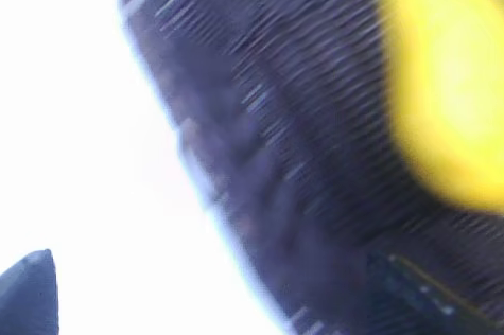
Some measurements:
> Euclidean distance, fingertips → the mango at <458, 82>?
16.0 centimetres.
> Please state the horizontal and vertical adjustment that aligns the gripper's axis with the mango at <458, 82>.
Right: 10.6 centimetres, up: 2.2 centimetres.
